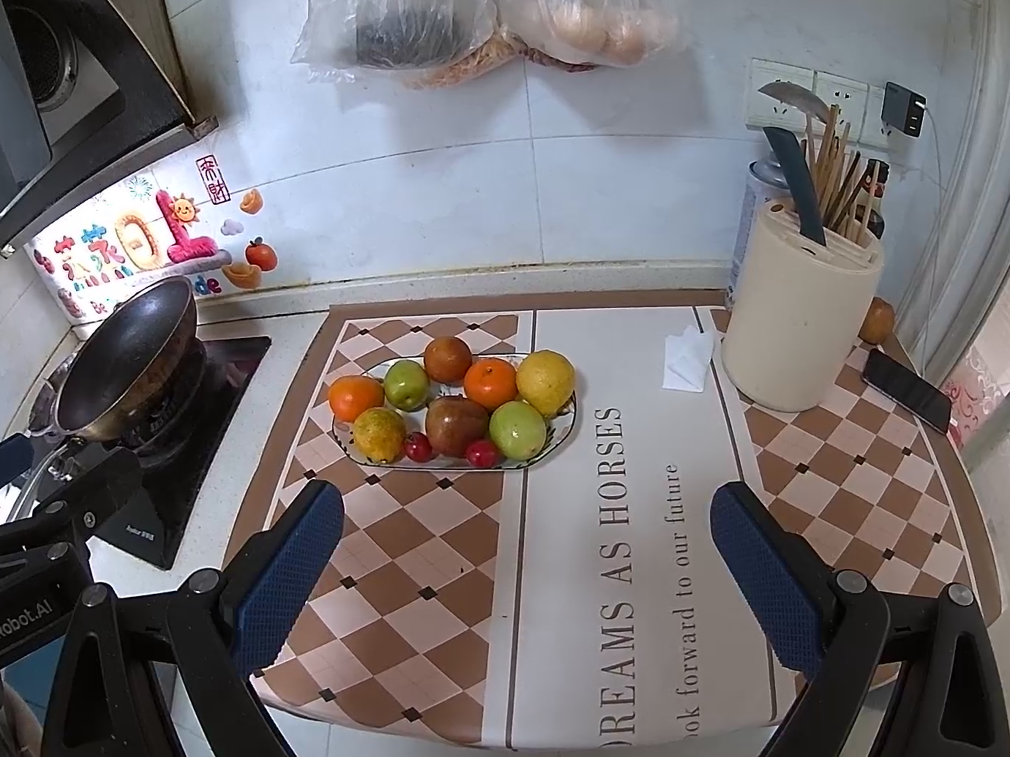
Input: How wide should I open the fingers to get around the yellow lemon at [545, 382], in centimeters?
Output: 6.2 cm, roughly.
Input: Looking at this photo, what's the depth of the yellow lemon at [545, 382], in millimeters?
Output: It's 448 mm away.
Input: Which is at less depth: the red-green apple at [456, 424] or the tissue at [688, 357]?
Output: The red-green apple is nearer the lens.
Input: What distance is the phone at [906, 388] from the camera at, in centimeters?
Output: Estimated at 44.7 cm.
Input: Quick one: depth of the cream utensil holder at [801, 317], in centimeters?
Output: I'd estimate 38.0 cm.
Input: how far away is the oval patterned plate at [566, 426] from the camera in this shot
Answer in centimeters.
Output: Looks like 45.6 cm.
